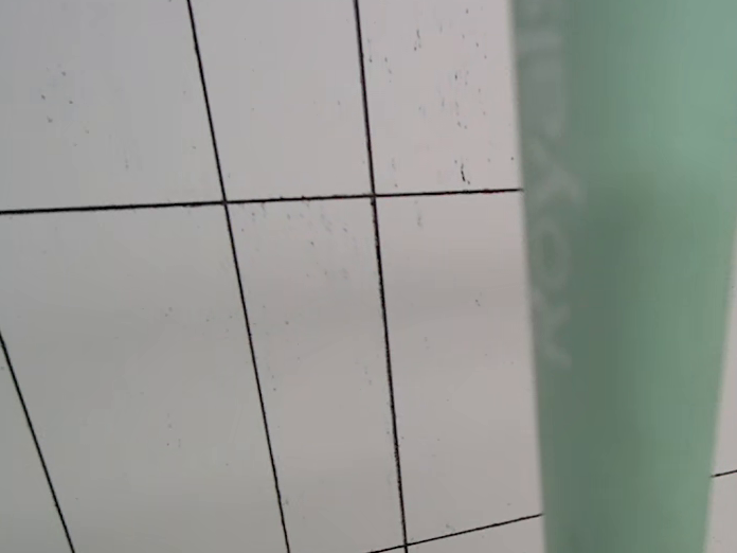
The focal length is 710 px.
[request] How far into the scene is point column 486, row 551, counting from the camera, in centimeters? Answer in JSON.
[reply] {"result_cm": 35.3}
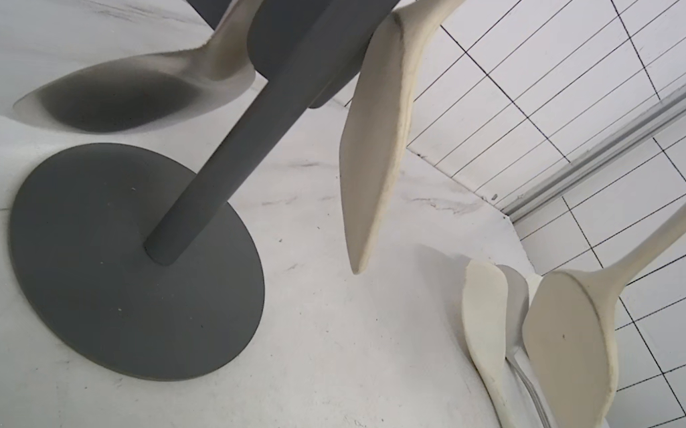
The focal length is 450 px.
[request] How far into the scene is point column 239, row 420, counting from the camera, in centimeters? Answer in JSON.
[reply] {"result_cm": 23.1}
